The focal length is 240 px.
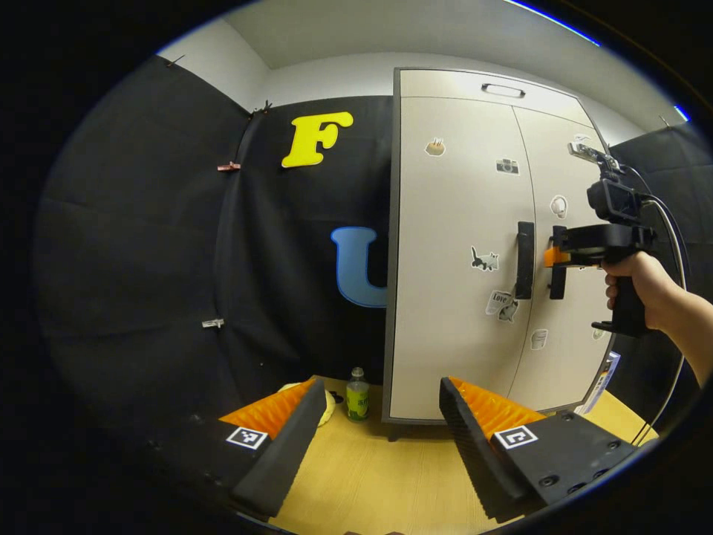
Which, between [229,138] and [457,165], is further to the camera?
[229,138]

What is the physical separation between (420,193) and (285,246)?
605 millimetres

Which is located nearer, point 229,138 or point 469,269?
point 469,269

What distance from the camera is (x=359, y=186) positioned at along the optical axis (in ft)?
2.679

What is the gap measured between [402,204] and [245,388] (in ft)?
3.433

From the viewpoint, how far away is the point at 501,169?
34.9cm

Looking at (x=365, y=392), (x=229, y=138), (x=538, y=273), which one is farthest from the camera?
(x=229, y=138)

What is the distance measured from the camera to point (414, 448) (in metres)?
0.444

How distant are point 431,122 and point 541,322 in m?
0.498

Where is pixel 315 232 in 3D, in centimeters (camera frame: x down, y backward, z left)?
(-14.3, -85.3, 15.2)

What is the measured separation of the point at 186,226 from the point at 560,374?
1.169 meters

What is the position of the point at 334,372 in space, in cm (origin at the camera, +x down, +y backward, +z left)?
(49.9, -90.8, 10.2)

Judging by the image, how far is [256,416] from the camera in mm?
89

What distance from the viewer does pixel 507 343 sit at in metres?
0.366

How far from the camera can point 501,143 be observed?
0.343 metres

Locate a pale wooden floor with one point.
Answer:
[383,475]

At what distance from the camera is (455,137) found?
1.210ft

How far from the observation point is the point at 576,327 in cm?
30.5
